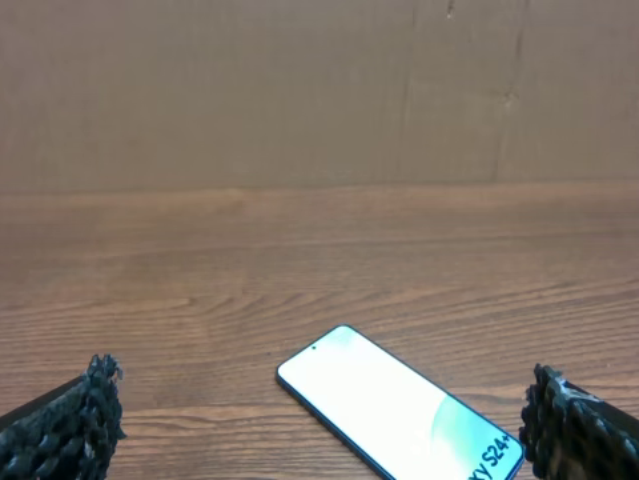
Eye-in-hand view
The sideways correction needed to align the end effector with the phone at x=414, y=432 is 0.054 metres to the right.
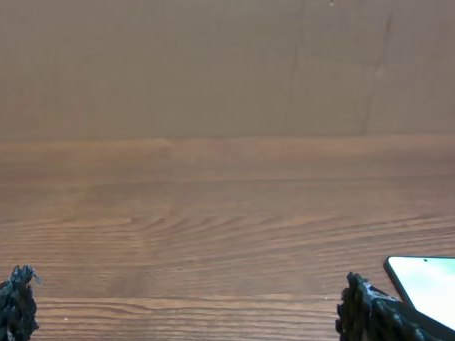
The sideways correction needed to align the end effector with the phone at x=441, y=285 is 0.227 metres to the right.
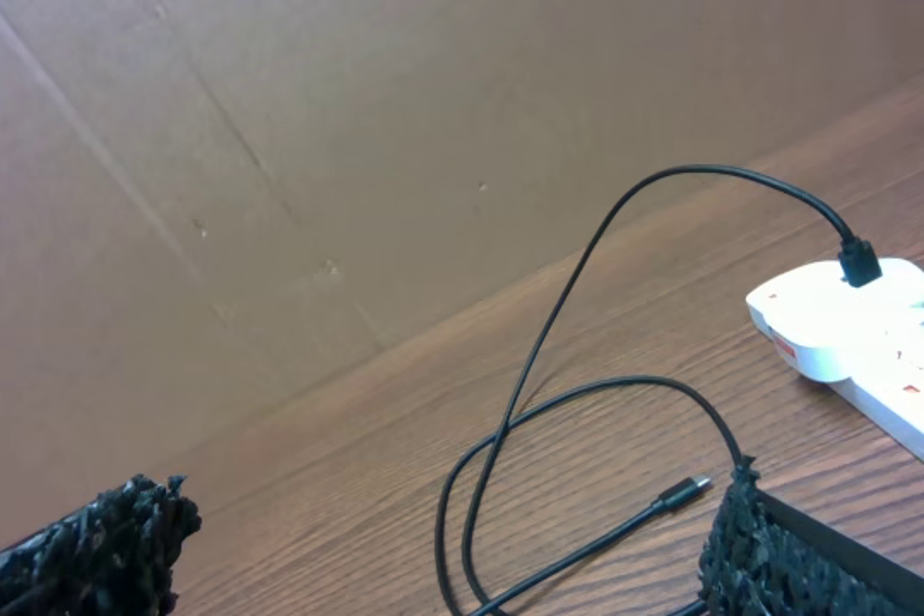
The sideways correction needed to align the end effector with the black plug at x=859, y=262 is 0.199 metres to the right.
